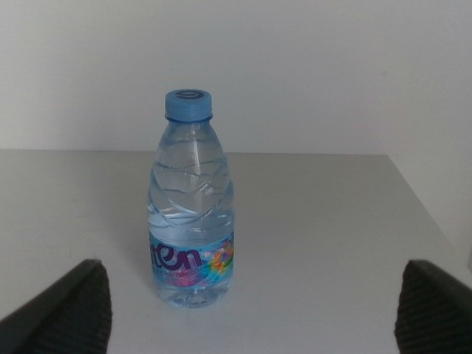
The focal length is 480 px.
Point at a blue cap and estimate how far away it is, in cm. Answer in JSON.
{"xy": [187, 100], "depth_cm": 31.9}
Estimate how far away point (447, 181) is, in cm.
68.5
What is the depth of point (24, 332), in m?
0.081
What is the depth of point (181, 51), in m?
0.603
